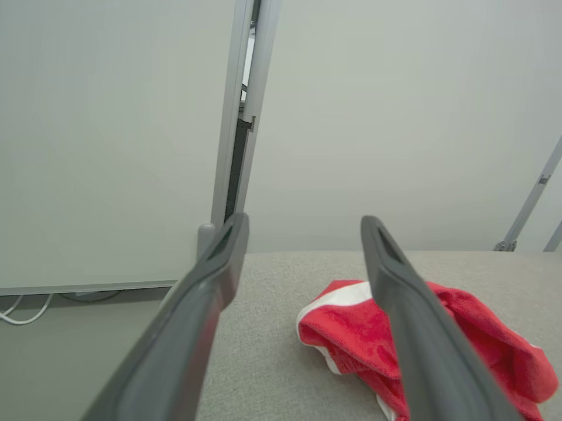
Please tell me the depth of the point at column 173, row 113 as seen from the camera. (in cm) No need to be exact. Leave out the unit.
56
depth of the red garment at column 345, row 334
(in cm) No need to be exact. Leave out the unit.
20
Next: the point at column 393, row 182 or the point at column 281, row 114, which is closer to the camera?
point at column 281, row 114
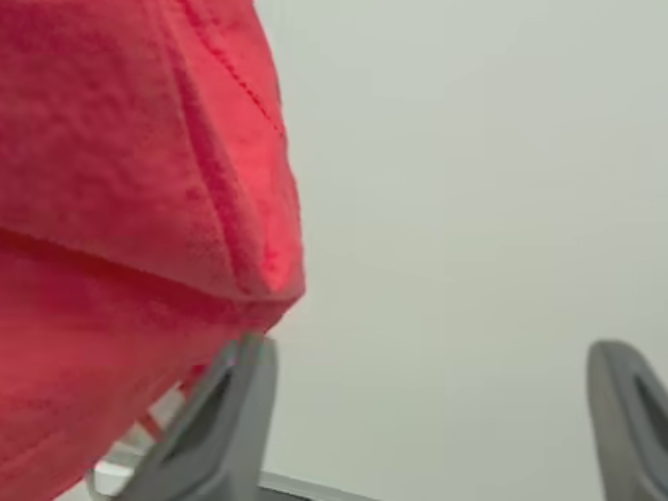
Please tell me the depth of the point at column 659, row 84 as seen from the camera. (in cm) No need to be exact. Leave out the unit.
57
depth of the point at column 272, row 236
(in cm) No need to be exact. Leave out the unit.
15
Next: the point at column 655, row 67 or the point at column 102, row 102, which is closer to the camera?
point at column 102, row 102
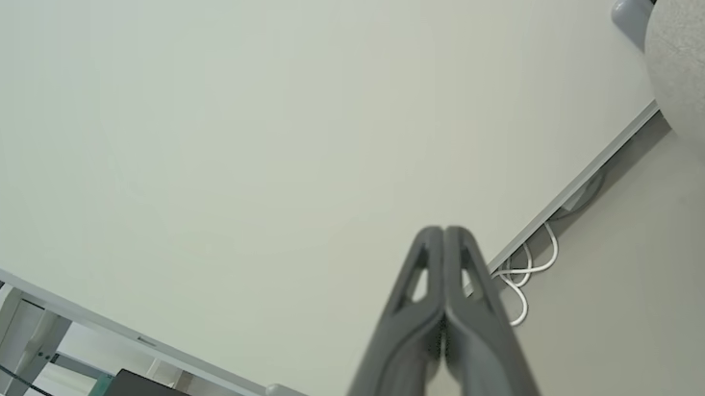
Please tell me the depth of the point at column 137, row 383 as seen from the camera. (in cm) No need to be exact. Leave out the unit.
220
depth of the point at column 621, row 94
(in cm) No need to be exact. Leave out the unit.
68
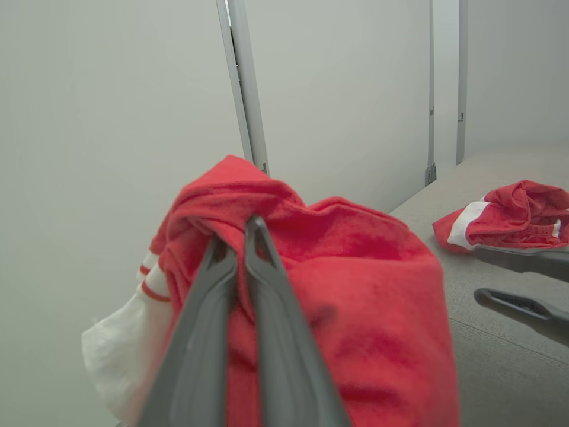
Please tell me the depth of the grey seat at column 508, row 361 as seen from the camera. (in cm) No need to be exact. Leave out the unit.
38
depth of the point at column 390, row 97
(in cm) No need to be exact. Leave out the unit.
118
